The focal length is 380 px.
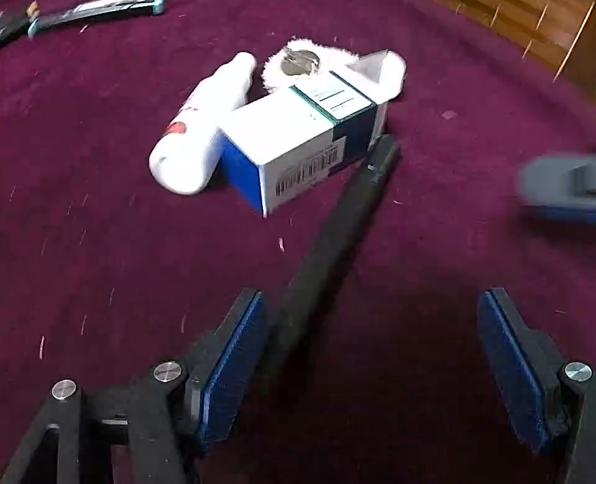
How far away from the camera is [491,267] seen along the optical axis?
16.0cm

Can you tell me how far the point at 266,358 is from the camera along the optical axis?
13.6cm

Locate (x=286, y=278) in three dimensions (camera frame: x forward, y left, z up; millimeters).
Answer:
(158, 5, -15)

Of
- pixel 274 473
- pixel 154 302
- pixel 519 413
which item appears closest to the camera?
pixel 519 413

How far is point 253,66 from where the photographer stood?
0.693ft

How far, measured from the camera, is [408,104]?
0.220 meters

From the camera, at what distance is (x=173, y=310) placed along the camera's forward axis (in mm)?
149

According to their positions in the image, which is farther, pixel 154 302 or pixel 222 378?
pixel 154 302

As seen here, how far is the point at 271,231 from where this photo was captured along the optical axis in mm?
170

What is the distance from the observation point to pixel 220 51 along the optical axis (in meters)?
0.245

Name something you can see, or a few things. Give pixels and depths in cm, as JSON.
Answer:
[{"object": "blue-and-white carton", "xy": [300, 145], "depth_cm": 15.4}, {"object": "maroon tabletop", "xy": [58, 276], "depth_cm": 15.3}, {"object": "long black bar", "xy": [334, 238], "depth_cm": 16.0}]

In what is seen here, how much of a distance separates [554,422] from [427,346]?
84 millimetres

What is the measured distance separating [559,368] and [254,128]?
14.1 cm

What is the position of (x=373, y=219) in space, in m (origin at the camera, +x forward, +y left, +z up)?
(0.174, -0.035, 0.010)

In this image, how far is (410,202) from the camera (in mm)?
180

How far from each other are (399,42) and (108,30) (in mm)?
251

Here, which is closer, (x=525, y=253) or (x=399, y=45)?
(x=525, y=253)

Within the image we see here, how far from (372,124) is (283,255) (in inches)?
3.09
